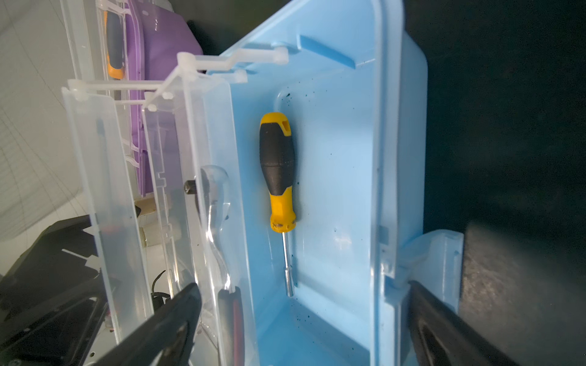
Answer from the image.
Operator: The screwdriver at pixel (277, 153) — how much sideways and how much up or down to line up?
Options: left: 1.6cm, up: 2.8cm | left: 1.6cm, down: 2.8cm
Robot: left: 1.6cm, up: 2.8cm
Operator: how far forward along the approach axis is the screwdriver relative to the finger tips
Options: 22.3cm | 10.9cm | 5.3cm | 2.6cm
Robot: 10.9cm
